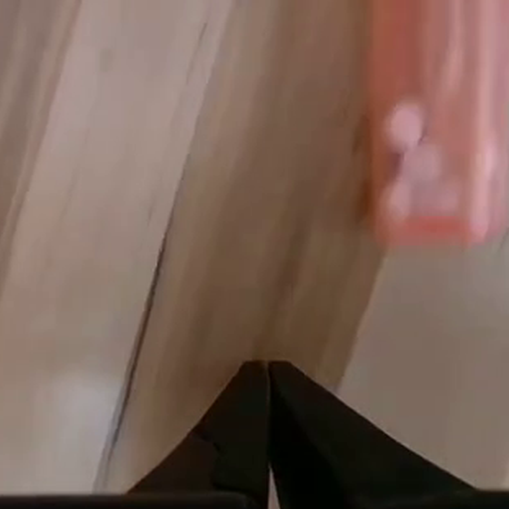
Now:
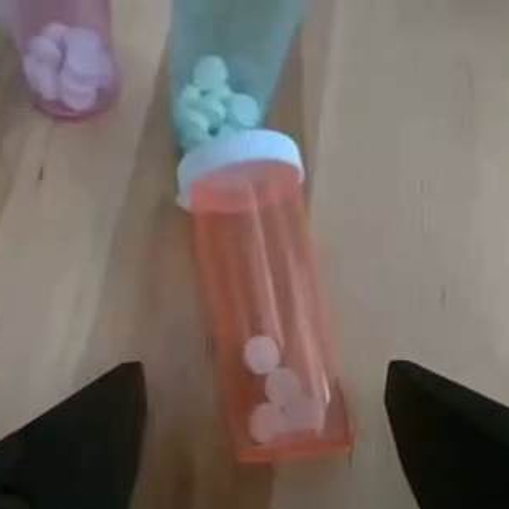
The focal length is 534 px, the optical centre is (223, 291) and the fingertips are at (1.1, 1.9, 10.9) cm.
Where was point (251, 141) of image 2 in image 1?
out of view
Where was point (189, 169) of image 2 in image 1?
out of view
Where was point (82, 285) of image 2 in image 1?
[210, 7]
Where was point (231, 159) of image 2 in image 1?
out of view
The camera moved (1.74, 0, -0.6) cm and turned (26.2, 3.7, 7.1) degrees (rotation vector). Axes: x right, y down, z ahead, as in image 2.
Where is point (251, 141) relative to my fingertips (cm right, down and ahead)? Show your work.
In image 1: out of view, so can't triangulate
Depth ≈ 10.9 cm
Right of the camera = (x - centre x) * depth / focal length = (251 - 223) * 10.9 / 534 = 0.6 cm
Down from the camera = (y - centre y) * depth / focal length = (141 - 291) * 10.9 / 534 = -3.1 cm
From the fingertips = (right, down, depth) - fingertips = (0.6, -3.1, 10.9) - (1.1, 1.9, 10.9) = (-0.5, -5.0, 0.0) cm
Between the fingers? no
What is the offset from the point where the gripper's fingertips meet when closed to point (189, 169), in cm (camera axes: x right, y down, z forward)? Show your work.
In image 1: out of view, so can't triangulate
Depth ≈ 11.3 cm
Right of the camera = (x - centre x) * depth / focal length = (189 - 223) * 11.3 / 534 = -0.7 cm
Down from the camera = (y - centre y) * depth / focal length = (169 - 291) * 11.3 / 534 = -2.6 cm
From the fingertips = (right, down, depth) - fingertips = (-0.7, -2.6, 11.3) - (1.1, 1.9, 10.9) = (-1.8, -4.5, 0.4) cm
Between the fingers? no
